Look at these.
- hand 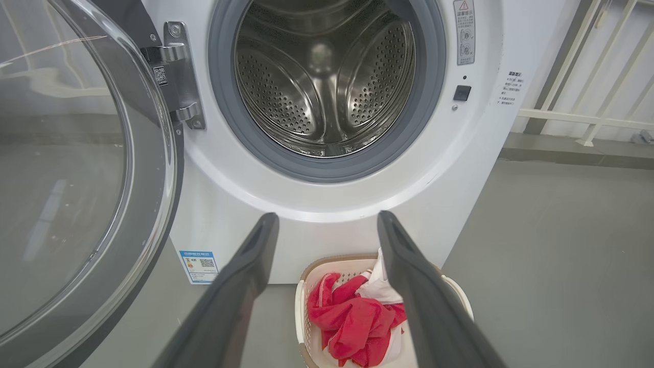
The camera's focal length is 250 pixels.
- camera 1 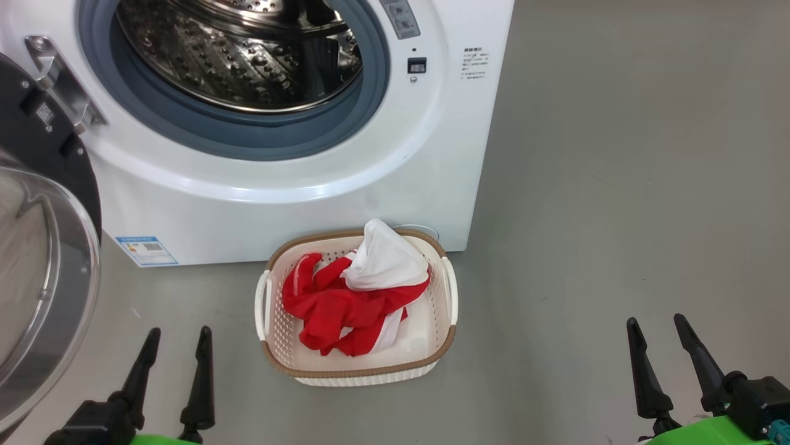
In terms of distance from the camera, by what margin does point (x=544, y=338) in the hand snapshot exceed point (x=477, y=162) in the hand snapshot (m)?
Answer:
0.124 metres behind.
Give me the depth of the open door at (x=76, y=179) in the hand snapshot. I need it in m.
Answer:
Roughly 0.223 metres.
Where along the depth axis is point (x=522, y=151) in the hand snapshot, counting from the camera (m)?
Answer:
I'd estimate 1.347 metres.
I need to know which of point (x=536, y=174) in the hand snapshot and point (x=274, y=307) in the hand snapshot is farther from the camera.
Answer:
It's point (x=536, y=174) in the hand snapshot.
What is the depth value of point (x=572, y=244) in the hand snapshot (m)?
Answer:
It's about 0.838 metres away.
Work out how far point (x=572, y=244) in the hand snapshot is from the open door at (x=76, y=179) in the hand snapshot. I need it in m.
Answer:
Straight line: 1.276 metres.
